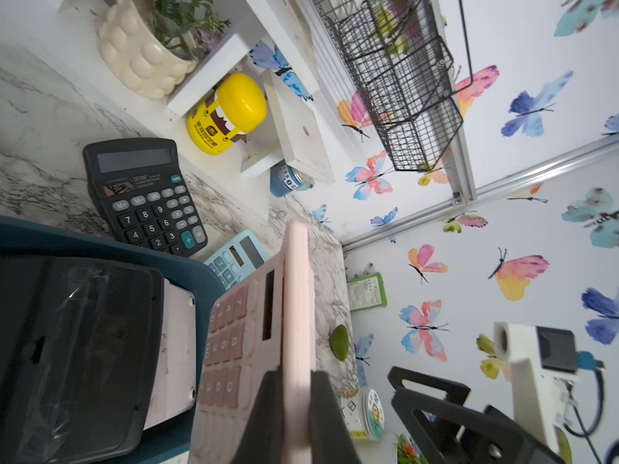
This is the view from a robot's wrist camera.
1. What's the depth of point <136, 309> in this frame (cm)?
I'd say 18.6 centimetres.
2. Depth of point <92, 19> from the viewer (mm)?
The depth is 323 millimetres.
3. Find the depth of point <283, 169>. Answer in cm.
The depth is 57.7 centimetres.
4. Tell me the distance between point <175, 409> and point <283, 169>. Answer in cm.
approx 45.8 centimetres
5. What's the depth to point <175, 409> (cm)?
Around 21.2 centimetres.
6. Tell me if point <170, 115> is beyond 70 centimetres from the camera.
No
